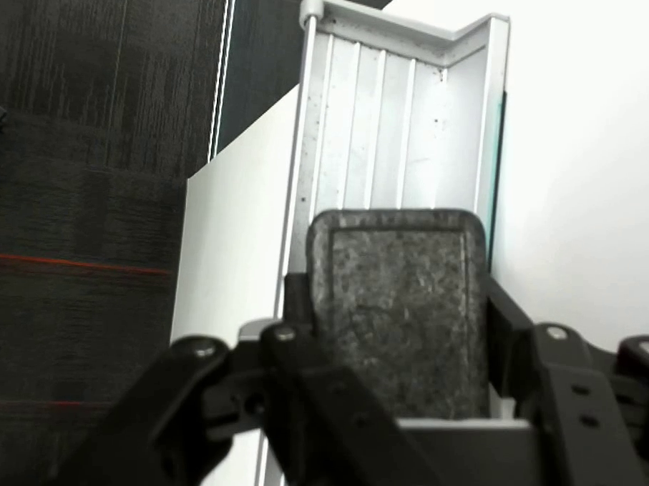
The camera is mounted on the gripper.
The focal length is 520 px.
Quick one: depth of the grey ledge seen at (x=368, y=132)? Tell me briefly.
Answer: The camera is 21.4 centimeters from the grey ledge seen at (x=368, y=132).
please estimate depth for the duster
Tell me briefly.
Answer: Maybe 14.6 centimeters.
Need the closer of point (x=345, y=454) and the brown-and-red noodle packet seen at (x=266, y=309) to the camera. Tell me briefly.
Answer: No brown-and-red noodle packet in view, so I can't say.
